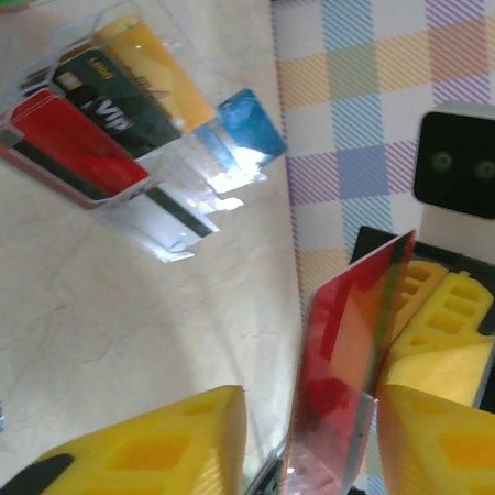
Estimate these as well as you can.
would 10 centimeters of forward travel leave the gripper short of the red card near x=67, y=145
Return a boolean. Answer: true
